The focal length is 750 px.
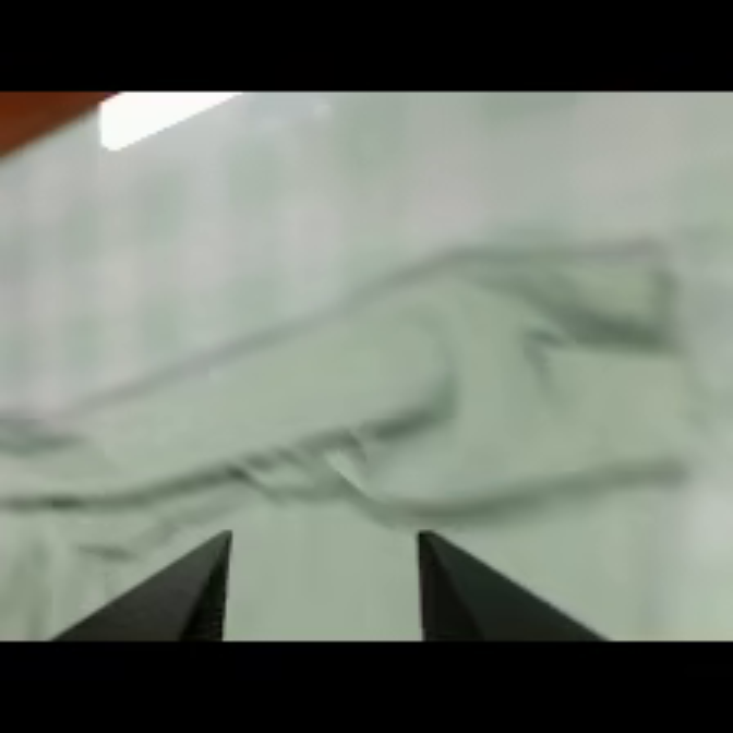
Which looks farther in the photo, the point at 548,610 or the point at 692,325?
the point at 692,325

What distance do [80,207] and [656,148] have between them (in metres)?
0.364

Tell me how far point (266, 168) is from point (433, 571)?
291 millimetres

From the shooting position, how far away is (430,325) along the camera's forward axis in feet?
1.158

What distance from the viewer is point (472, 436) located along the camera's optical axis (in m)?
0.345

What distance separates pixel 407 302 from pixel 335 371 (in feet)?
0.176

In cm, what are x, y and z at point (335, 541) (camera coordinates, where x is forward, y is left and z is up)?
(39.3, -0.9, -7.0)

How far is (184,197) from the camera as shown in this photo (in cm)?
44.7

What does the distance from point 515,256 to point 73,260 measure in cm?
31.5

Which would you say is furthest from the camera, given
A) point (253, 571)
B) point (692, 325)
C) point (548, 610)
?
point (253, 571)

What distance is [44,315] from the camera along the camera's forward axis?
0.534m

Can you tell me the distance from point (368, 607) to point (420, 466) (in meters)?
0.080

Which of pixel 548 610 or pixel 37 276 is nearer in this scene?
pixel 548 610

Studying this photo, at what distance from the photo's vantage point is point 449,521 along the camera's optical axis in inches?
13.96

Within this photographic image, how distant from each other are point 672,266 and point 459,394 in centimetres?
10.3

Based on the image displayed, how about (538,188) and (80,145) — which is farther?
(80,145)

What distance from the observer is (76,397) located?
1.686 feet

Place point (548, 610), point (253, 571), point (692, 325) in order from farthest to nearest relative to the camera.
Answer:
point (253, 571) > point (692, 325) > point (548, 610)

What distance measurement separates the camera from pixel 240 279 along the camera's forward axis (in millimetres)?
423

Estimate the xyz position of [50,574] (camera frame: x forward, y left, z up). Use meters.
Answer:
(0.543, 0.193, -0.121)

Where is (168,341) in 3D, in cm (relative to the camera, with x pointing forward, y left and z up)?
(46.0, 9.2, 4.0)

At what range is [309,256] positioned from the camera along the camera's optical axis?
0.393m

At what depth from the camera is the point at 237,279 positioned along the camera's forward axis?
0.425 metres
